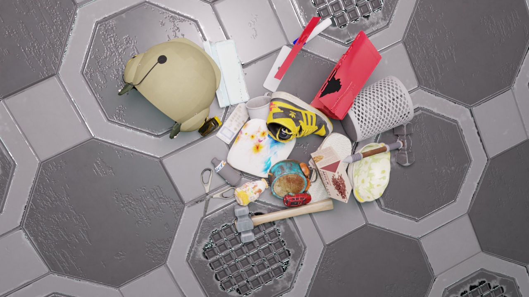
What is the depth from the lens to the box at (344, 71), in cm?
105.0
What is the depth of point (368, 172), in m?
1.207
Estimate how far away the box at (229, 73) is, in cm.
113.7
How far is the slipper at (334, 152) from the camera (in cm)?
124.4
